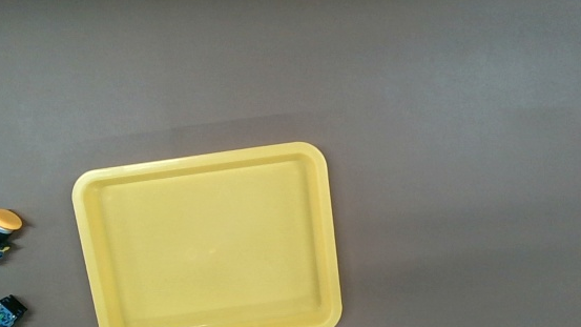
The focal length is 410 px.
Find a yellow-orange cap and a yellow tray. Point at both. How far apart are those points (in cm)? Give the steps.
Yellow-orange cap: pixel (4, 218), depth ≈ 53.8 cm
Yellow tray: pixel (210, 248), depth ≈ 57.0 cm
Offset across the image ≈ 27.5 cm
Depth offset = 57.0 - 53.8 = 3.2 cm
Total distance = sqrt(offset across the image^2 + depth offset^2) = sqrt(27.5^2 + 3.2^2) = 27.7 cm
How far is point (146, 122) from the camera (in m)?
0.542
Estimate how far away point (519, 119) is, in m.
0.551
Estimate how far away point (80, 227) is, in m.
0.533
